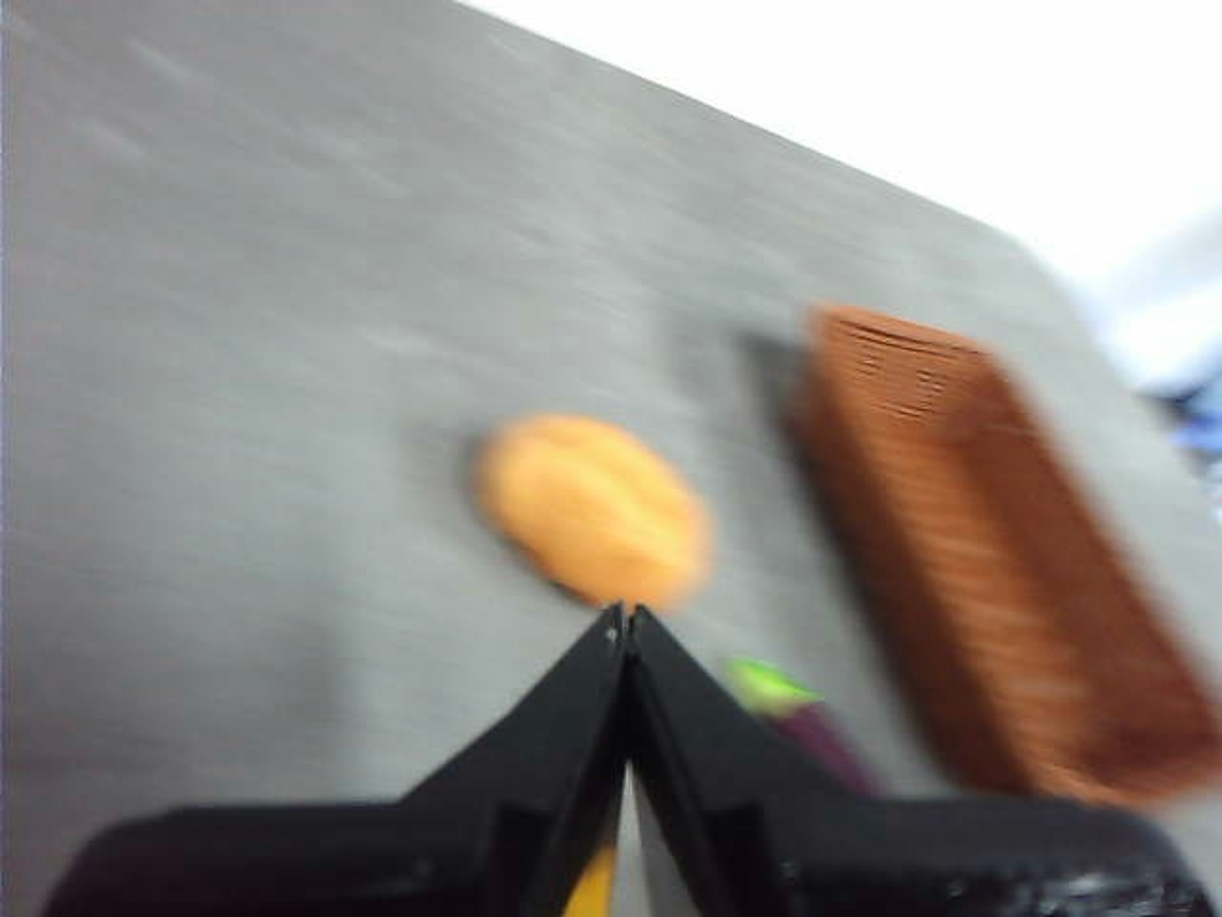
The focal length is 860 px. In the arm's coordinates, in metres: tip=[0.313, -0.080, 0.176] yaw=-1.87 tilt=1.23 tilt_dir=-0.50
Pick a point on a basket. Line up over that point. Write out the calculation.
Basket: at (974, 554)
Where the gripper would land: below the image
Error right in the image ≈ 0.316 m
Error up in the image ≈ 0.260 m
Image right, in the arm's axes = (cos(yaw), sin(yaw)) = (cos(-1.87), sin(-1.87)) = (-0.295, -0.956)
Image up, in the arm's axes = (-sin(yaw), cos(yaw)) = (0.956, -0.295)
Move = error right × image right + error up × image up = 0.316 × (-0.295, -0.956) + 0.260 × (0.956, -0.295) = (0.155, -0.379) m
Goal = tip + move = (0.313, -0.080) + (0.155, -0.379) = (0.468, -0.459) m
Length of the move = √(0.155² + (-0.379)²) = 0.409 m
Already lined up (within 0.02 m)? 0.409 ≥ 0.02, so no
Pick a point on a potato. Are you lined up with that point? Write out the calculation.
Potato: at (594, 509)
Where the gripper would land: below the image
Error right in the image ≈ 0.048 m
Error up in the image ≈ 0.142 m
Image right, in the arm's axes = (cos(yaw), sin(yaw)) = (cos(-1.87), sin(-1.87)) = (-0.295, -0.956)
Image up, in the arm's axes = (-sin(yaw), cos(yaw)) = (0.956, -0.295)
Move = error right × image right + error up × image up = 0.048 × (-0.295, -0.956) + 0.142 × (0.956, -0.295) = (0.122, -0.088) m
Goal = tip + move = (0.313, -0.080) + (0.122, -0.088) = (0.435, -0.168) m
Length of the move = √(0.122² + (-0.088)²) = 0.150 m
Lined up (within 0.02 m)? 0.150 ≥ 0.02, so no
